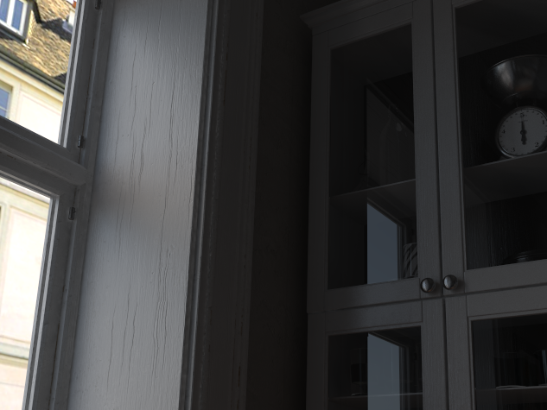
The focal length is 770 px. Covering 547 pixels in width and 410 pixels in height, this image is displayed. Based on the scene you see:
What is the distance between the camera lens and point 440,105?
2.10 m

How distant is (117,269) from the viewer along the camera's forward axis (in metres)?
1.95

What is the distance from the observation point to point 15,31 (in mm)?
6716

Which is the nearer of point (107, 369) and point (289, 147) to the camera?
point (107, 369)

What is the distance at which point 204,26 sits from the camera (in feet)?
6.79

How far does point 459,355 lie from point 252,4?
114 cm

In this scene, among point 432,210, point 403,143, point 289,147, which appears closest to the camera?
point 432,210

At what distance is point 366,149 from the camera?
2.20 metres

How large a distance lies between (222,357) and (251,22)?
0.97 meters

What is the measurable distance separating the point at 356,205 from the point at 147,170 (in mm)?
587

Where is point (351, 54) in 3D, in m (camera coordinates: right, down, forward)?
(0.24, -0.45, 2.35)

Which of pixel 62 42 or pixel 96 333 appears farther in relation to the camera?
pixel 62 42

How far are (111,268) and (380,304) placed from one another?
2.32 ft

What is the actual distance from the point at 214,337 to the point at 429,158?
755 mm

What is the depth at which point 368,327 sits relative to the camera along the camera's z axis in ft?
6.54

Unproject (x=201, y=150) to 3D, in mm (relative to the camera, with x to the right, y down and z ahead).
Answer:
(-181, -136, 1944)

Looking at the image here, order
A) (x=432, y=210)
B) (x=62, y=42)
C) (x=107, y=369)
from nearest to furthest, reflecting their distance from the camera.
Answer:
(x=107, y=369) → (x=432, y=210) → (x=62, y=42)

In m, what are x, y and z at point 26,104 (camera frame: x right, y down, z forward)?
(-2.12, -0.85, 6.66)

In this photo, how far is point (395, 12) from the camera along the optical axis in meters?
2.29

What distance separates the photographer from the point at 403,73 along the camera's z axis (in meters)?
2.22

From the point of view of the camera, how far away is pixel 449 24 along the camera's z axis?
217 cm

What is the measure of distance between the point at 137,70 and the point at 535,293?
121cm
